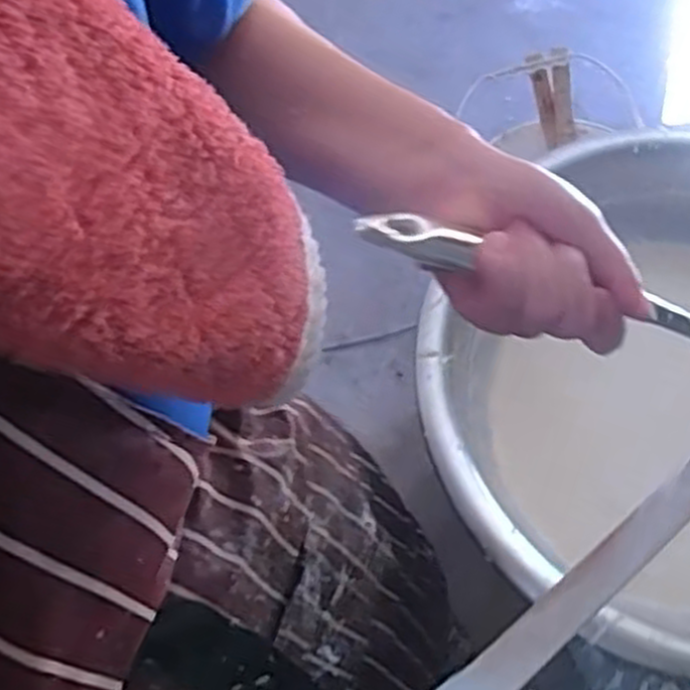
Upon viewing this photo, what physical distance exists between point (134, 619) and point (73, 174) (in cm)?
18.0

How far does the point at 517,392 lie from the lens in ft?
2.63

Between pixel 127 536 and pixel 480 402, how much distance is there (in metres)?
0.54

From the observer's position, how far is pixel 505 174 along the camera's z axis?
0.33 m

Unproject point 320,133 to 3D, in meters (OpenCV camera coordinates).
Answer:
(-0.008, -0.097, 0.361)

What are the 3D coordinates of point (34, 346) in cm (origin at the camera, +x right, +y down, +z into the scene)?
(-6.6, -0.2, 20.7)

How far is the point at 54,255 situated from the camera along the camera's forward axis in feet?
0.65

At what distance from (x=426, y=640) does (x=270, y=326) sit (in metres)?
0.62

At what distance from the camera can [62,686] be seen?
0.30 meters

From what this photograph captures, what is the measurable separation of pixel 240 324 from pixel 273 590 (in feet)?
0.93

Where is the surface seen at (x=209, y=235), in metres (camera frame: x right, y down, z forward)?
(-0.034, -0.032, 0.233)

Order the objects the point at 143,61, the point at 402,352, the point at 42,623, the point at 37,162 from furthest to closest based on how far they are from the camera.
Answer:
the point at 402,352 > the point at 42,623 > the point at 143,61 > the point at 37,162

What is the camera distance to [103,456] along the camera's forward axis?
28.3 cm

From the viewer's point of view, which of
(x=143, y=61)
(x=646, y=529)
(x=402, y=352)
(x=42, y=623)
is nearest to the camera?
(x=143, y=61)

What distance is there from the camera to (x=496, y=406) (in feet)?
2.63

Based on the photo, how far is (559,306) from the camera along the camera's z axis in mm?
321

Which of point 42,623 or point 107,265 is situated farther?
point 42,623

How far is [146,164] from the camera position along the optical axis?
8.58 inches

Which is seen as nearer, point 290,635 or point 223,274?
point 223,274

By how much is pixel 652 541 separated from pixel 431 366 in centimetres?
28.2

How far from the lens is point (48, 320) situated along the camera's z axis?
0.20 m

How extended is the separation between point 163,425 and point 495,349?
0.55 m

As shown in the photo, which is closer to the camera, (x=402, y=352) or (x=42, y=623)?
(x=42, y=623)
